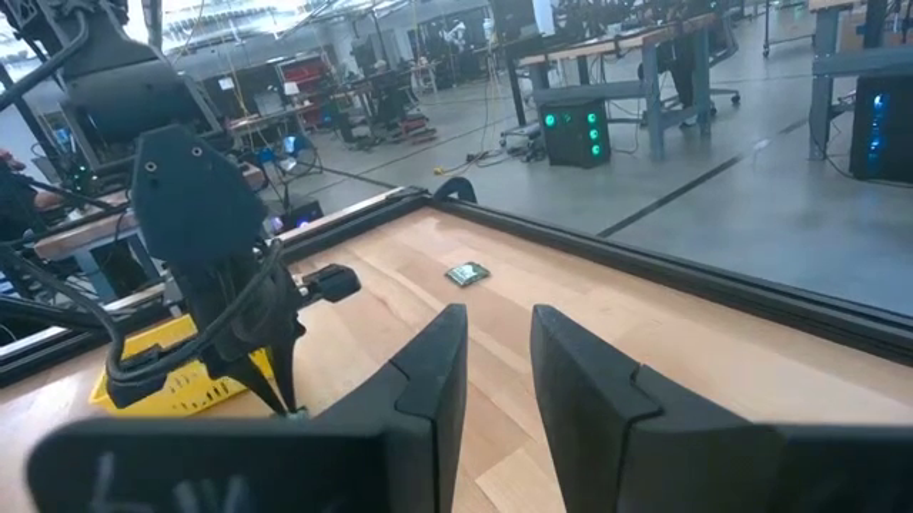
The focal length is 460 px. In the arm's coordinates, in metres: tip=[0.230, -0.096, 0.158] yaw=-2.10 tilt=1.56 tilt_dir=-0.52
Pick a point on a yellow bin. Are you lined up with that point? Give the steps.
Yellow bin: pixel (191, 392)
Going straight down, the gripper lands: below the image
Offset right in the image: about -0.292 m
Offset up in the image: about 0.238 m
Image right, in the arm's axes = (cos(yaw), sin(yaw)) = (cos(-2.10), sin(-2.10)) = (-0.505, -0.863)
Image up, in the arm's axes = (-sin(yaw), cos(yaw)) = (0.863, -0.505)
Move = offset right * image right + offset up * image up = -0.292 * (-0.505, -0.863) + 0.238 * (0.863, -0.505) = (0.353, 0.132) m
Target = tip + move = (0.230, -0.096) + (0.353, 0.132) = (0.583, 0.036) m
Distance to move = sqrt(0.353^2 + 0.132^2) = 0.377 m
Lined up (within 0.02 m)? 0.377 >= 0.02, so no
